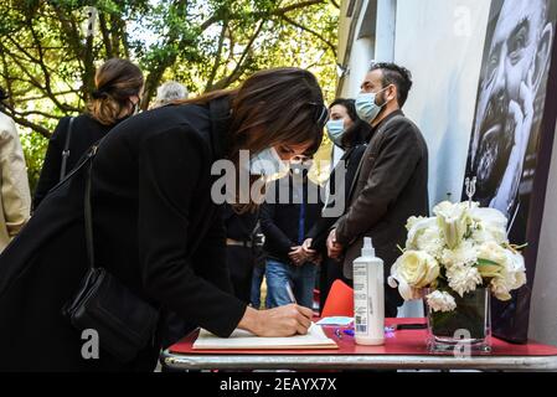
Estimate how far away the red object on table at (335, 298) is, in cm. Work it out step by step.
Edges: (337, 279), (337, 316)
Actual size: about 14.9 cm
Apparent size = 316 - 279 = 37 px
Focal length: about 790 px
Distance = focal length * actual size / apparent size = 790 * 14.9 / 37 = 318.1 cm
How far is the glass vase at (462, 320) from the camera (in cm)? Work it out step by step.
Edges: (478, 287), (478, 353)
Actual size: about 16.3 cm
Apparent size = 353 - 287 = 66 px
Distance = focal length * actual size / apparent size = 790 * 16.3 / 66 = 195.1 cm
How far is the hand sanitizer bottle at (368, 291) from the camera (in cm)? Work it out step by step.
Edges: (368, 236), (368, 345)
Actual size: about 28.9 cm
Apparent size = 345 - 236 = 109 px
Distance = focal length * actual size / apparent size = 790 * 28.9 / 109 = 209.5 cm
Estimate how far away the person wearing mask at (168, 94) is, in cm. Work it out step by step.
Edges: (153, 104), (188, 93)
Actual size: about 23.7 cm
Apparent size = sqrt((188 - 153)^2 + (104 - 93)^2) = 37 px
Distance = focal length * actual size / apparent size = 790 * 23.7 / 37 = 506.0 cm
